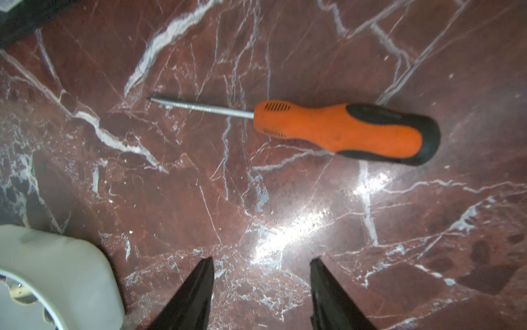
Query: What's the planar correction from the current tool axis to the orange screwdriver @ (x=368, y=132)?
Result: 0.056m to the right, 0.058m up
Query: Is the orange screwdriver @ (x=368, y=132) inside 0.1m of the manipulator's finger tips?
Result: yes
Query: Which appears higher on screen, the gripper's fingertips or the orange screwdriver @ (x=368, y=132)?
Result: the orange screwdriver @ (x=368, y=132)
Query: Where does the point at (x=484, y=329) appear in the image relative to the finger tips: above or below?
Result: below
